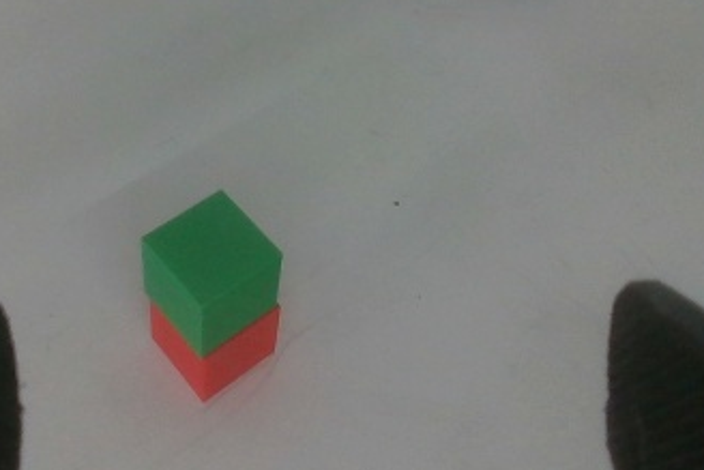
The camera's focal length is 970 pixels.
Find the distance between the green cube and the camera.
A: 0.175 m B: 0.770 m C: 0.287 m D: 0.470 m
D: 0.470 m
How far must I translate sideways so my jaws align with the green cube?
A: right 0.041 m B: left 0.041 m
B: left 0.041 m
